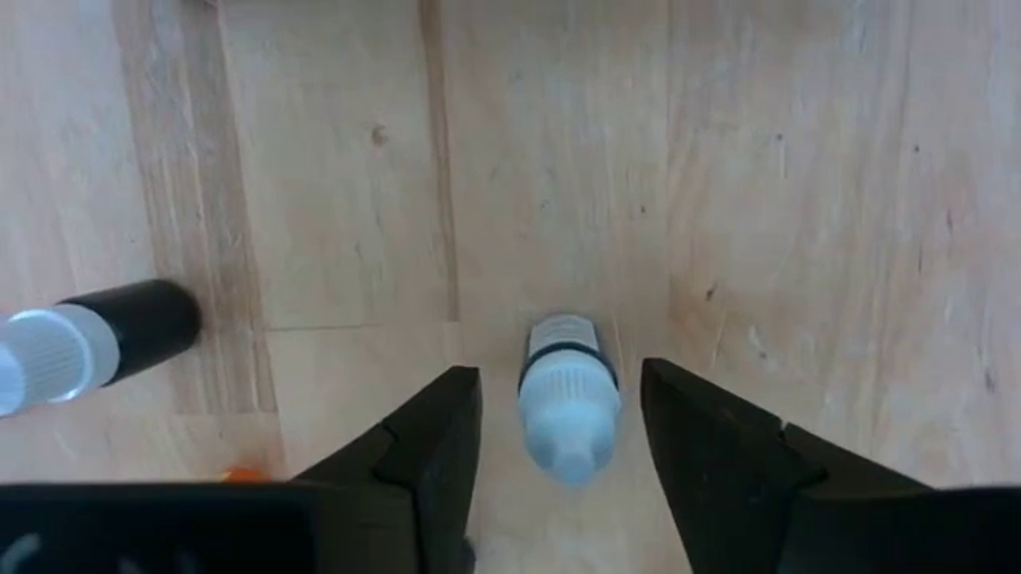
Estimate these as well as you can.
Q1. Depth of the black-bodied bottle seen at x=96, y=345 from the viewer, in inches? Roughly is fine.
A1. approx. 4 in

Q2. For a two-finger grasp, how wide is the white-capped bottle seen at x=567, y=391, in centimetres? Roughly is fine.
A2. approx. 2 cm

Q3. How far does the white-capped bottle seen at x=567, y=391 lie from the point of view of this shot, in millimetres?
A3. approx. 86 mm

